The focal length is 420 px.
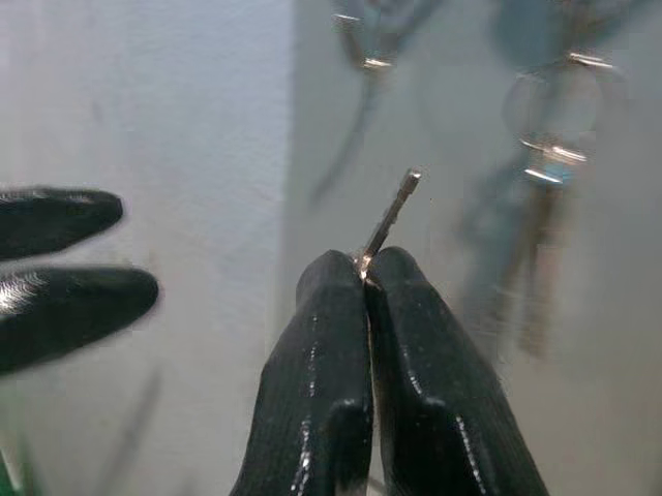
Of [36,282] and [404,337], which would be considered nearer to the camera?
[404,337]

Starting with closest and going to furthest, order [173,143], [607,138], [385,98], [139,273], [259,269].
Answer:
[607,138] < [139,273] < [385,98] < [259,269] < [173,143]

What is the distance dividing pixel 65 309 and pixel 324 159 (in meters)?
0.112

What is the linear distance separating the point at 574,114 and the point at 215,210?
0.197 m

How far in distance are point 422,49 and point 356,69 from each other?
0.098 ft

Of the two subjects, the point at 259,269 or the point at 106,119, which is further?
the point at 106,119

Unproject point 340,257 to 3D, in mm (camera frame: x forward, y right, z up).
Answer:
(92, 3, -3)

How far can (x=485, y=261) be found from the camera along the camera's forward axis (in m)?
0.130

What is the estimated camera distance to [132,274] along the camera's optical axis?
121 mm

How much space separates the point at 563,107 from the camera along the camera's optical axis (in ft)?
0.357

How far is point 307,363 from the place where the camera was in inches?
2.39

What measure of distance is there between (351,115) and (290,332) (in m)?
0.116

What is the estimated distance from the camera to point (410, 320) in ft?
0.221

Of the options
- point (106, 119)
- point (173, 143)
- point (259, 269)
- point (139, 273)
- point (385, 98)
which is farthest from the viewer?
point (106, 119)

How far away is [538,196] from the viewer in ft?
0.379

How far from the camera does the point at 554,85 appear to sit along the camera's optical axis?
110 mm

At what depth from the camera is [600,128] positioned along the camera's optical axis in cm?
10.3

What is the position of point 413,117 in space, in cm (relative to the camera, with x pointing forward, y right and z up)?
(14.3, 2.9, 4.4)

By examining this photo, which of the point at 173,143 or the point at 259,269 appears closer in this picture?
the point at 259,269

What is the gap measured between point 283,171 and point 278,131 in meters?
0.019

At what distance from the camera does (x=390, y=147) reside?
0.152 metres

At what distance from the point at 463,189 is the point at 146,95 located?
0.258 metres

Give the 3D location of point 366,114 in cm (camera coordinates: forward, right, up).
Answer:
(15.8, 1.4, 5.0)
